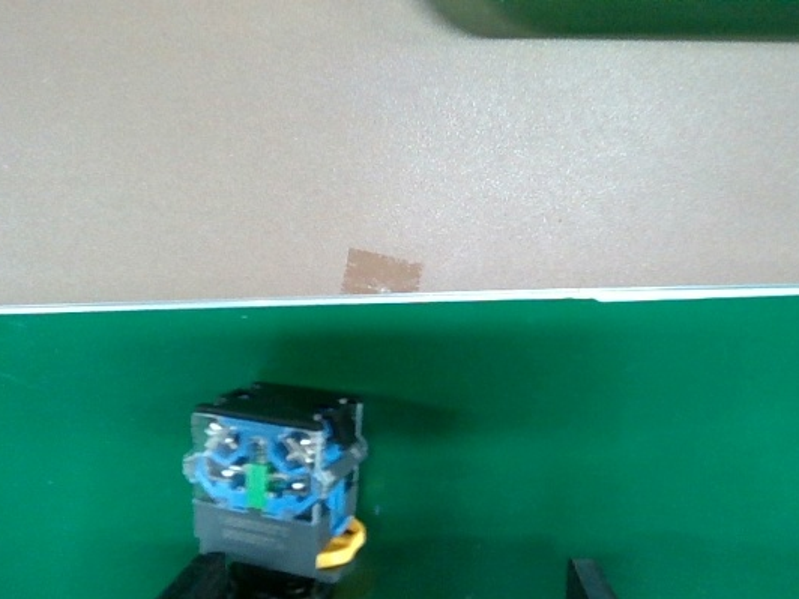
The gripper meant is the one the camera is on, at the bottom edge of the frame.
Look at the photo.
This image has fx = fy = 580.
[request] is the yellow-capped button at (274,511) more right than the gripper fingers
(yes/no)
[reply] No.
